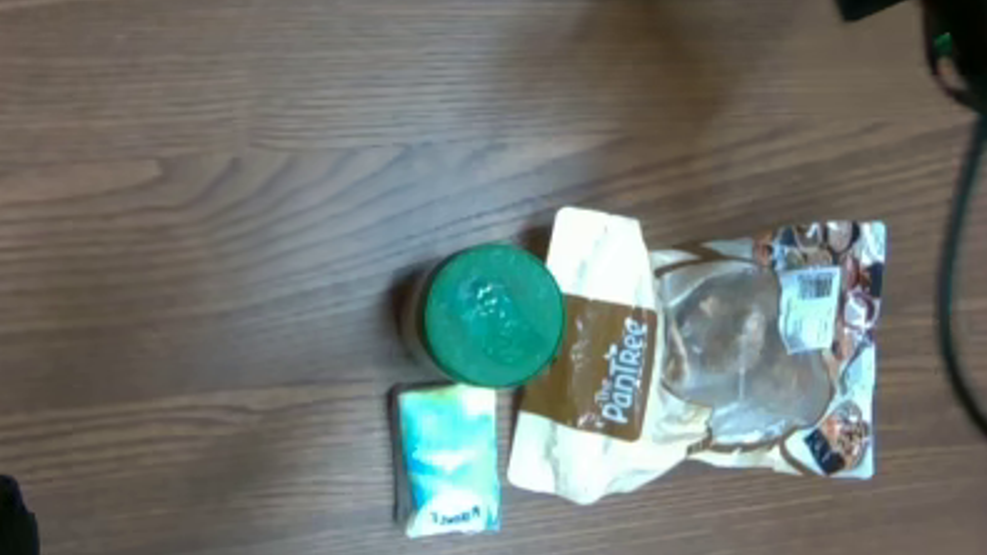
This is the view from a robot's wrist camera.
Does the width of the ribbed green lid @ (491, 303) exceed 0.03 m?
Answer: Yep
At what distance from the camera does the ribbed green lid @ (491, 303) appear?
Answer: Approximately 0.370 m.
